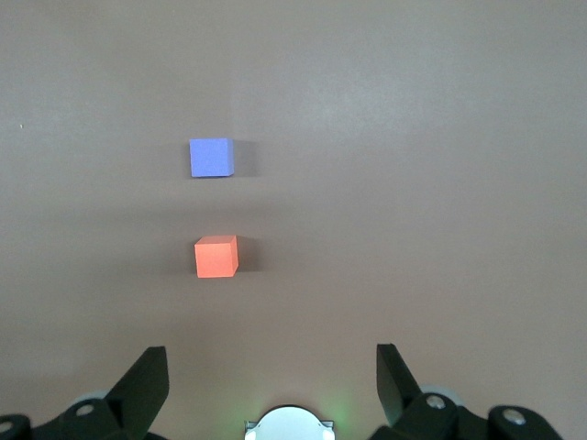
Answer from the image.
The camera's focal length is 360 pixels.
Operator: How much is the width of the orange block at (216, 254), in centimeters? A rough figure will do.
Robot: roughly 7 cm
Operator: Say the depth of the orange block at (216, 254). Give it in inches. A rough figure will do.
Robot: 24 in or so.
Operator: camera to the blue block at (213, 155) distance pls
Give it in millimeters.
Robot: Roughly 567 mm.
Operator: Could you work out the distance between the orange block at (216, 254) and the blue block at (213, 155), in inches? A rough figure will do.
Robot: My estimate is 7 in.
